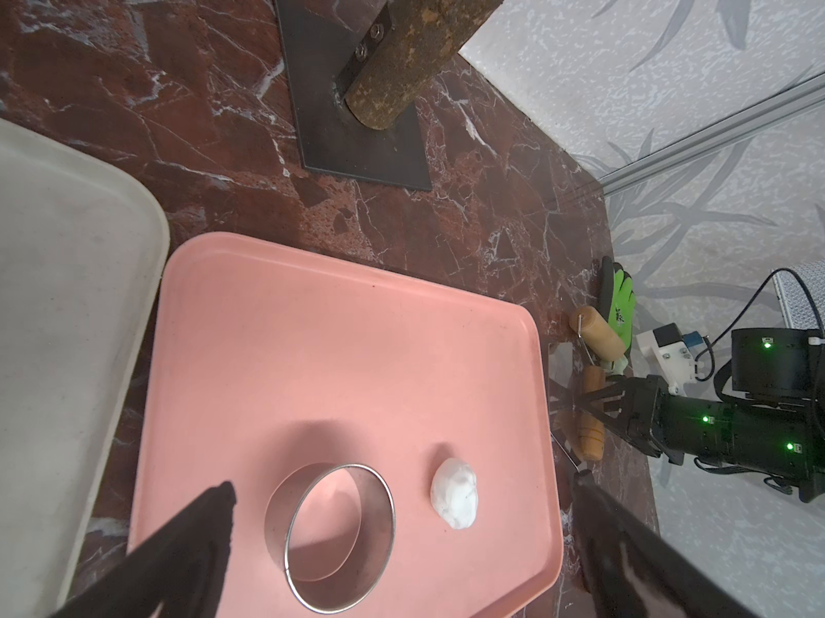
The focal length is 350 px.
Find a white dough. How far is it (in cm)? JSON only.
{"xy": [452, 485], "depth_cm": 26.6}
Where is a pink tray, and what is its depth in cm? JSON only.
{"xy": [318, 359], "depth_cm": 24.2}
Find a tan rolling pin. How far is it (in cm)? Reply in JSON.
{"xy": [587, 323], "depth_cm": 47.9}
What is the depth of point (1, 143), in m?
0.159
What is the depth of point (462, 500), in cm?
26.4
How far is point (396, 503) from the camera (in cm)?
26.0
